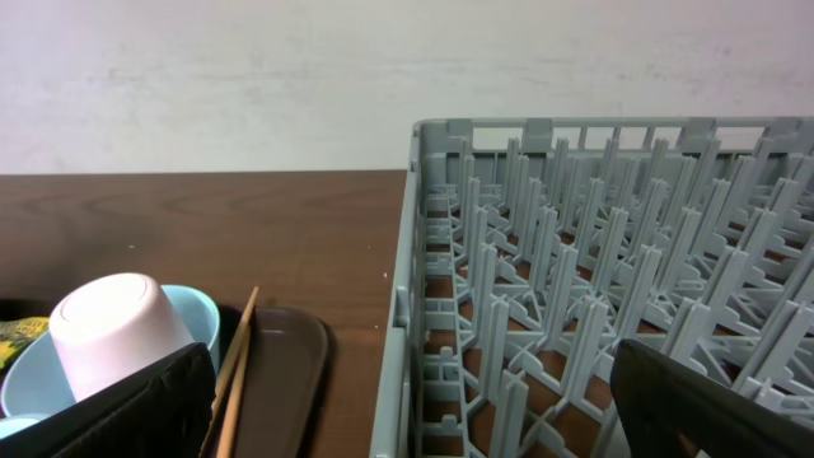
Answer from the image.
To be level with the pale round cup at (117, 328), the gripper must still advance 4.3 inches.
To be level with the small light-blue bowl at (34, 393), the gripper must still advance 4.5 inches.
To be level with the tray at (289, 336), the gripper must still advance 7.6 inches.
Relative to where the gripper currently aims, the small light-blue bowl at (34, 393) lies 9.0 inches left and 5.0 inches down.
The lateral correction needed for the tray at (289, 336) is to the left.
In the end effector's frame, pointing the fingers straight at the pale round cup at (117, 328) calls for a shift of 6.2 inches left and 2.9 inches down.
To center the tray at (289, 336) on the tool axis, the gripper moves 3.6 inches left and 5.7 inches down.
